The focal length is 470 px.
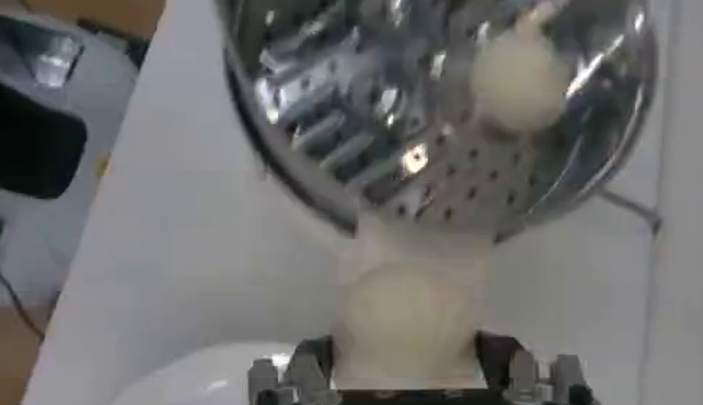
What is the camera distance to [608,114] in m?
0.316

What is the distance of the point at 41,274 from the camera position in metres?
0.893

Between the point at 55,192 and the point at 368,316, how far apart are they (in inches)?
35.59

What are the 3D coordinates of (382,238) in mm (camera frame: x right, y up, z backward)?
(19, -22, -278)

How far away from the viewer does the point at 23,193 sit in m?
0.897

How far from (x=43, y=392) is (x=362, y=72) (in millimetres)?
380

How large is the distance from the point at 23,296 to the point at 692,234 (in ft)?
3.522

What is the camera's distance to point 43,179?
895 mm

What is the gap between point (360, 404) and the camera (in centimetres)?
12.3

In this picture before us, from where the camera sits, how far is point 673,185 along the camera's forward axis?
0.538 m

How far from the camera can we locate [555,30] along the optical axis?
1.253 ft

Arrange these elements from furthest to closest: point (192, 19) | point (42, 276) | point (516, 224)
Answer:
point (42, 276) → point (192, 19) → point (516, 224)

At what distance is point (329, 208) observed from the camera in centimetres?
32.0

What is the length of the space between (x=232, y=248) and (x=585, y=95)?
0.335 metres

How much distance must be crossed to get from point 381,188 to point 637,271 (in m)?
0.364

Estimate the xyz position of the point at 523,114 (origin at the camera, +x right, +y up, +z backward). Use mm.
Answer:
(127, 64, -341)

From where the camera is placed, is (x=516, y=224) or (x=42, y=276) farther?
(x=42, y=276)

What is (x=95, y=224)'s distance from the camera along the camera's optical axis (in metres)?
0.449

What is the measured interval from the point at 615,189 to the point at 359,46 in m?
0.364

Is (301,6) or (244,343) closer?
(301,6)

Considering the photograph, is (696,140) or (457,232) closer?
(457,232)

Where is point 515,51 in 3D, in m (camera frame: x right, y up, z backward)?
(0.117, 0.107, -0.334)

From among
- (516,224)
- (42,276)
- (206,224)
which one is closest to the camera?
(516,224)
